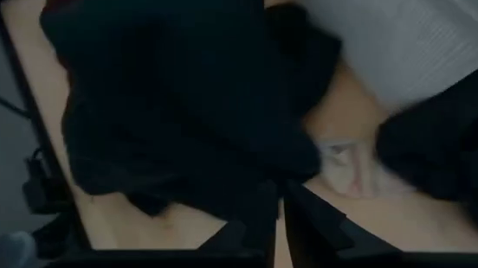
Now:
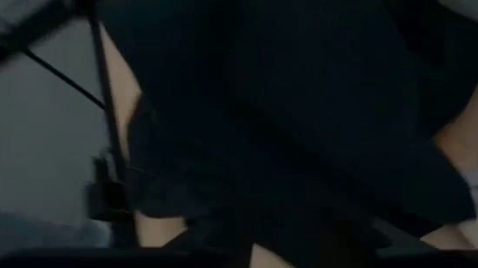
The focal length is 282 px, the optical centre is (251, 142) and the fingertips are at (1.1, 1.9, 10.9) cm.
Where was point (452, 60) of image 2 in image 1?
[311, 64]
